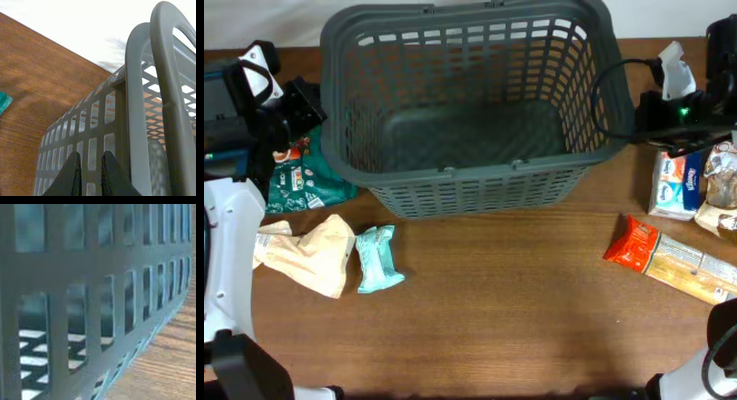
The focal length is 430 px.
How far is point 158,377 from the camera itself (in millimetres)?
347

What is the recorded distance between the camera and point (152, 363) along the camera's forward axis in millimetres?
347

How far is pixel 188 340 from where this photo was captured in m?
0.330

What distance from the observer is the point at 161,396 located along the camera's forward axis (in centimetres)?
34.8
